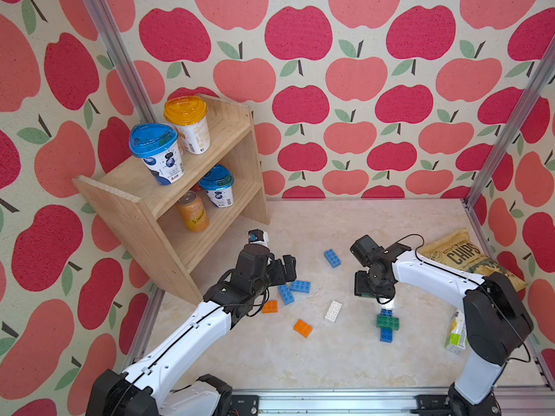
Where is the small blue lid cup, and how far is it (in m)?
(217, 182), 0.849 m
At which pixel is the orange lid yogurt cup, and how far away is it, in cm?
(187, 112), 66.3 cm
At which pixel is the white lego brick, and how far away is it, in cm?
(332, 314), 91.1 cm
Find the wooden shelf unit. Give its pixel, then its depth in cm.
(180, 231), 85.8 cm
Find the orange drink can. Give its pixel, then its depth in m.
(193, 213), 0.799 m
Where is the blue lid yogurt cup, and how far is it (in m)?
(160, 150), 0.596 m
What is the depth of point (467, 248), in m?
0.986
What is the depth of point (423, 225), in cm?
115.8
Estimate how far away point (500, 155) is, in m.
1.072
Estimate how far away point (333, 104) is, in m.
0.974
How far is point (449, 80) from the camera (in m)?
0.910
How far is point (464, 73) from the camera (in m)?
0.890
